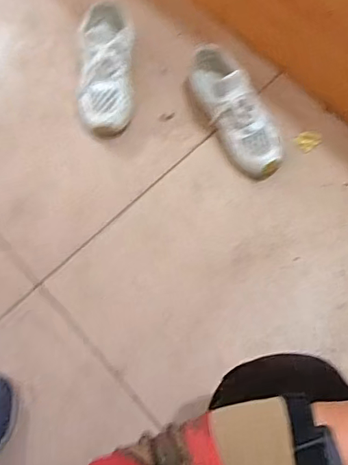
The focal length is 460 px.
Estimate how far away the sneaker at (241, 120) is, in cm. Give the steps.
Edge pixels: (198, 48), (271, 174)
Physical size across the view ≈ 24.0 cm
Apparent size = √((271 - 198)² + (174 - 48)²) = 146 px
Distance from the camera = focal length · physical size / apparent size = 460 · 24.0 / 146 = 75.6 cm
